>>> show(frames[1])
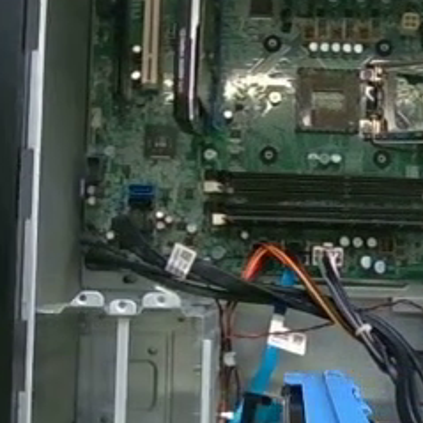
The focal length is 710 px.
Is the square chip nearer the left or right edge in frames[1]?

right

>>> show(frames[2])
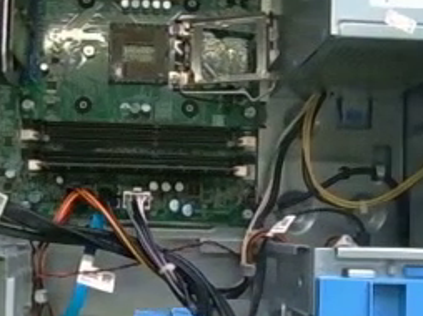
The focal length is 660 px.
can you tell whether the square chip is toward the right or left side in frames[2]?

left

